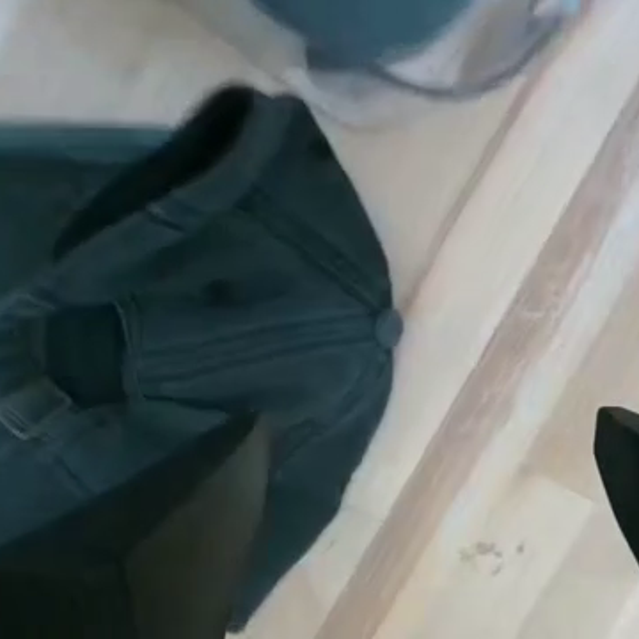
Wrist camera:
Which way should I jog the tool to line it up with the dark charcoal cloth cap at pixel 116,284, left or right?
Left.
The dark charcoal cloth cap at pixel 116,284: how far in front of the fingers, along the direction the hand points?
Around 0.105 m.
